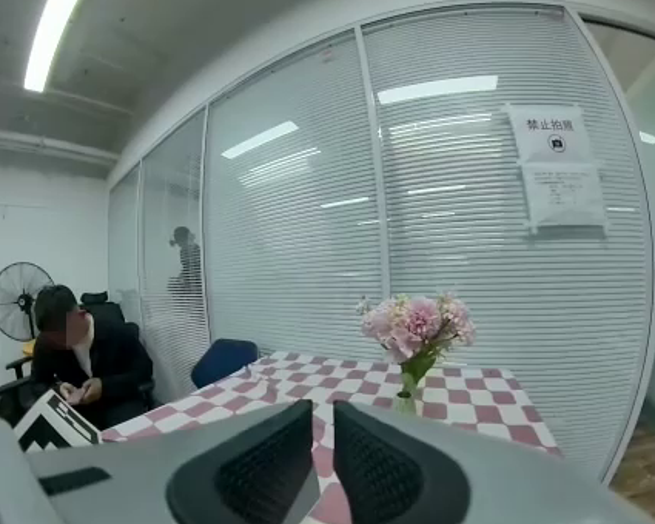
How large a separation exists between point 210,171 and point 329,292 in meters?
1.119

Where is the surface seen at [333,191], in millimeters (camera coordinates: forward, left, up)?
(995, -27, 305)

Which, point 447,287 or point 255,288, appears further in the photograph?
point 255,288

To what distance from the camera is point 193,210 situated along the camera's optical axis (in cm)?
145.4

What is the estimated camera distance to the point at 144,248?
1835mm

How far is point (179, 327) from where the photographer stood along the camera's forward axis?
152.9 centimetres

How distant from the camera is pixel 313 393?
655 mm

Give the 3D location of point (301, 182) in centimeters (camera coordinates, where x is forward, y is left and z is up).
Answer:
(107.0, 12.1, 37.5)

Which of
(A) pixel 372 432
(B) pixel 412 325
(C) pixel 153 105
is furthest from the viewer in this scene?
(C) pixel 153 105

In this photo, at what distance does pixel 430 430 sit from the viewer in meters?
0.070

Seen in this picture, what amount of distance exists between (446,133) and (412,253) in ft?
1.614

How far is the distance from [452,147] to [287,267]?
0.861 metres

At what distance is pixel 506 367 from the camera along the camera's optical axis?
66.7cm

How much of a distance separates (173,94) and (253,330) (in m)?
2.299

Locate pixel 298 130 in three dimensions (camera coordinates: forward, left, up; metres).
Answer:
(1.093, 0.143, 0.663)

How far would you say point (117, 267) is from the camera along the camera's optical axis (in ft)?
7.152

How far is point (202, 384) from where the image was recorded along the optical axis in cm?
96.6

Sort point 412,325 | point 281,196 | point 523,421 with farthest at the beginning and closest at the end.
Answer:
point 281,196, point 523,421, point 412,325

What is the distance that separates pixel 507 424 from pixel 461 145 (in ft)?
2.974

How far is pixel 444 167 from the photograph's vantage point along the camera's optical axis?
801 mm

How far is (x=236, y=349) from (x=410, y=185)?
1073 mm

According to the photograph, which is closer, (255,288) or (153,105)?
(255,288)

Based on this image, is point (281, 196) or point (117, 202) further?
point (117, 202)
